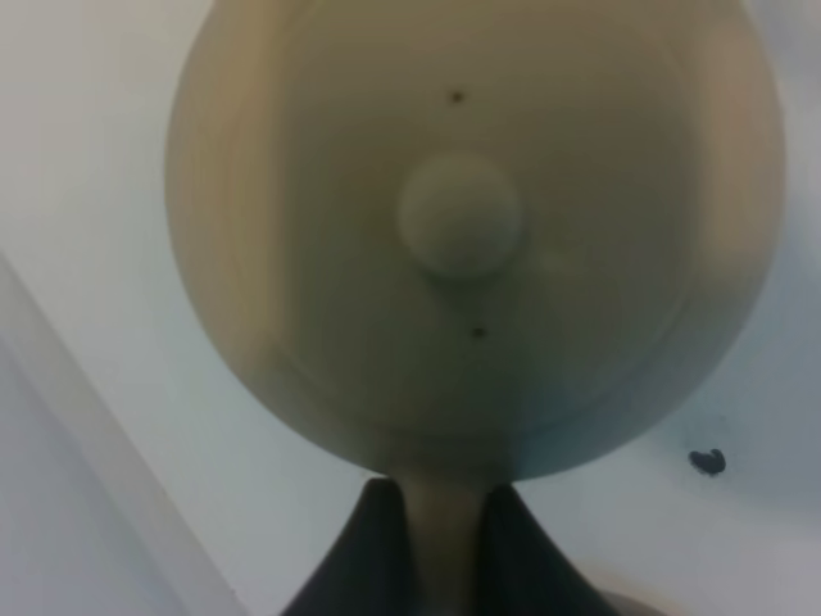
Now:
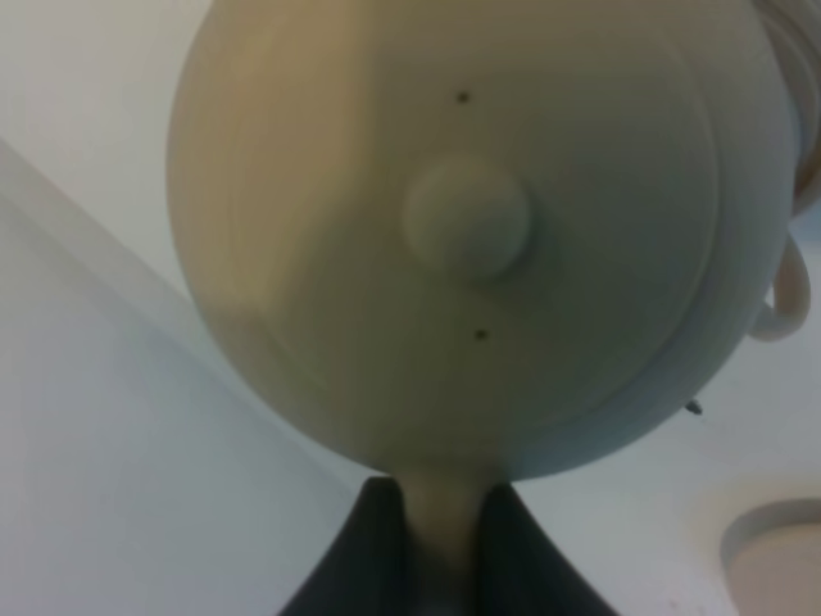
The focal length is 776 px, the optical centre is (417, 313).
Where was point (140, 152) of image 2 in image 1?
[12, 83]
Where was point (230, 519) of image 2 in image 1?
out of view
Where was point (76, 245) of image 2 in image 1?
out of view
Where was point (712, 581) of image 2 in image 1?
out of view
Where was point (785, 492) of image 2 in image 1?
hidden
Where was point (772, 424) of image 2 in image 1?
[563, 506]
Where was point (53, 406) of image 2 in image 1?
out of view
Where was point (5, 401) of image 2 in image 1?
out of view
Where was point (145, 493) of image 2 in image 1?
out of view
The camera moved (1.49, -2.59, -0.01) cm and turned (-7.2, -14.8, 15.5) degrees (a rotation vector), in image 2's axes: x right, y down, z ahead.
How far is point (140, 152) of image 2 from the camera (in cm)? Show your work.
In image 1: (12, 83)
Lens distortion: small
Without the rotation = (12, 83) rotated by (7.2, 14.8, -15.5) degrees = (176, 88)
Disparity in y = 88 - 152 = -64 px
Pixels from centre = 88 - 313 = -225 px
Depth = (focal length · move down - pixels from centre · move ahead) / disparity = (776 · (-2.59) - (-225) · (-0.01)) / (-64) = (-2009.84 - 2.25) / (-64) = -2012.09 / (-64) = 31.4 cm
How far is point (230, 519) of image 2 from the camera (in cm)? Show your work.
In image 1: out of view, so can't triangulate
Depth ≈ 38.2 cm
